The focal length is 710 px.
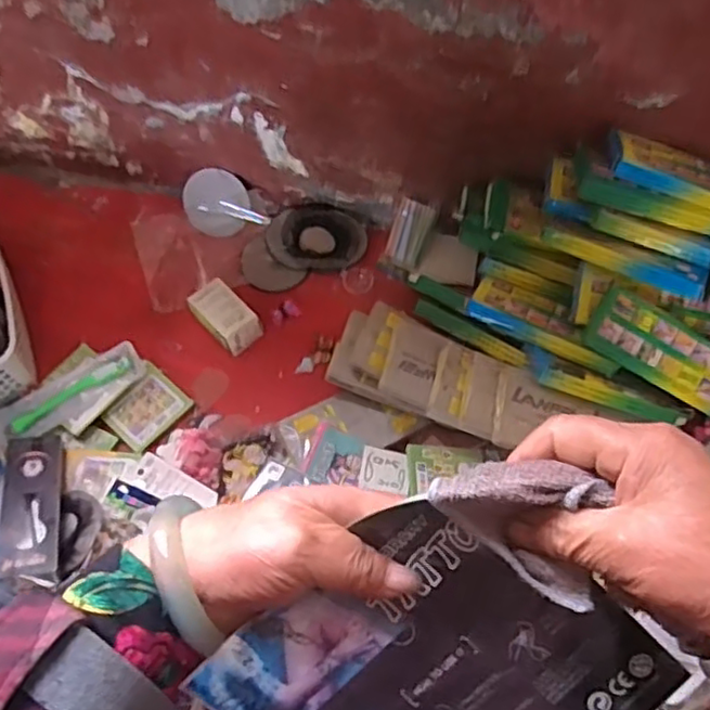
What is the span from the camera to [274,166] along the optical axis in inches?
37.83

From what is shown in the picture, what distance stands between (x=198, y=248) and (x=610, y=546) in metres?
0.84

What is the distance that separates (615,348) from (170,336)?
55.7 centimetres

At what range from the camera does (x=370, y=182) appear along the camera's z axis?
0.95 metres

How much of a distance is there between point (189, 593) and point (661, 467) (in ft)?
0.65

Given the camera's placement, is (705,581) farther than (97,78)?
No

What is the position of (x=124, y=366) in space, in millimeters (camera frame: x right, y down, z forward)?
(-287, 16, 896)

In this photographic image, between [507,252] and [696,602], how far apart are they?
0.67 metres

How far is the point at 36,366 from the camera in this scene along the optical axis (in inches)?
36.21

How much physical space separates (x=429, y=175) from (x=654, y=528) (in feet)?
2.39

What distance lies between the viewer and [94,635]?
28.3 cm

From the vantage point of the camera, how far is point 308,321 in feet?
3.08

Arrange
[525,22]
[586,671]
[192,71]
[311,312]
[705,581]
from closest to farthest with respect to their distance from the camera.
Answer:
1. [705,581]
2. [586,671]
3. [525,22]
4. [192,71]
5. [311,312]

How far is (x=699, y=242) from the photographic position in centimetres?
76.6

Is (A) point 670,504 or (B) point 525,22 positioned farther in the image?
(B) point 525,22

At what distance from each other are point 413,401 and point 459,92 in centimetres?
34.7

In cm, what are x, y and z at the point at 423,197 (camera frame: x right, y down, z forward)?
(9.2, -21.0, 95.6)

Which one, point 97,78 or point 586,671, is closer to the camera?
point 586,671

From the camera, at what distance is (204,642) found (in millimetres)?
302

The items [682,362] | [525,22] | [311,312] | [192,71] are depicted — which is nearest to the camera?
[525,22]

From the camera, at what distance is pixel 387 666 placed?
1.046 ft

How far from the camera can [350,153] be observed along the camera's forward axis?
91.1cm

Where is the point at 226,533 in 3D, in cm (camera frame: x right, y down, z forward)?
(-5.4, 7.6, 29.8)
